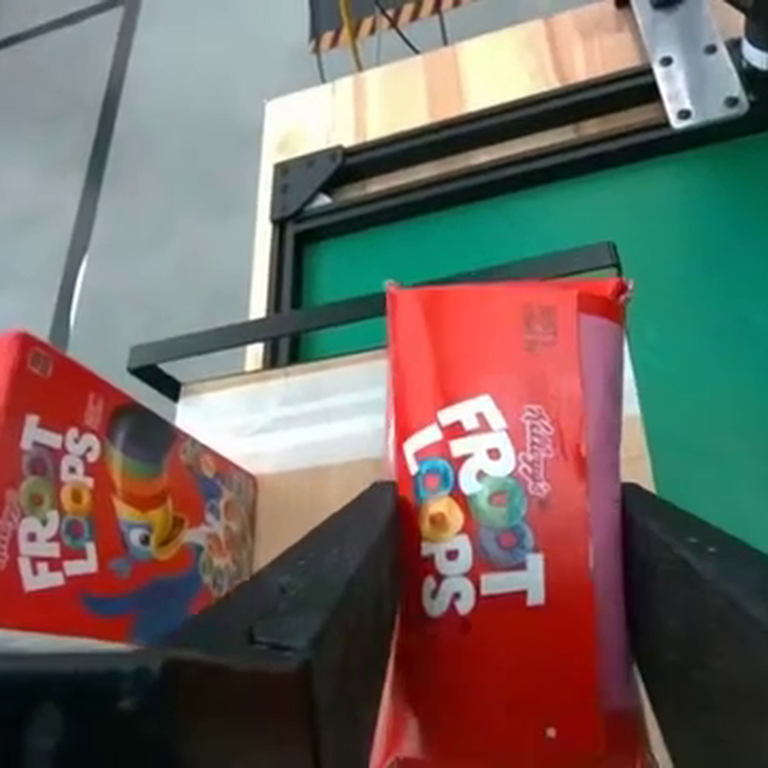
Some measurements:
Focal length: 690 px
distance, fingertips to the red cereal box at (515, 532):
1.6 cm.
